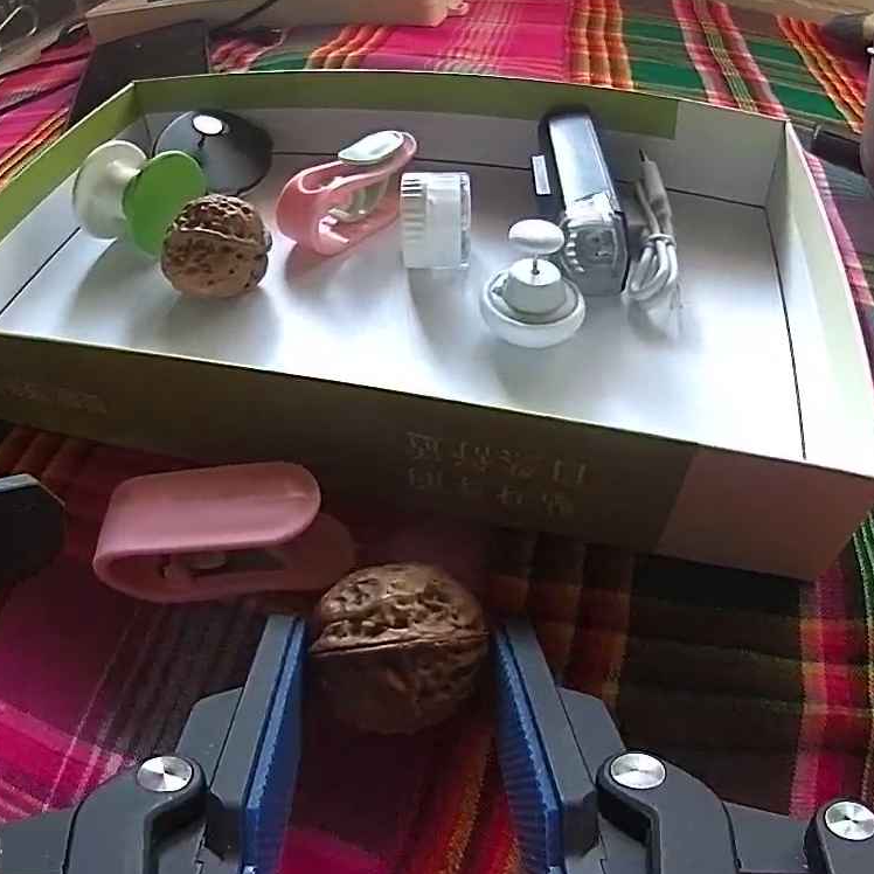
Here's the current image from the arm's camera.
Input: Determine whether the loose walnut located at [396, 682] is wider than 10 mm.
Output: Yes
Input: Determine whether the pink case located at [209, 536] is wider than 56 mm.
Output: No
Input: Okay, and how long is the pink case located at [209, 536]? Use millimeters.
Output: 46
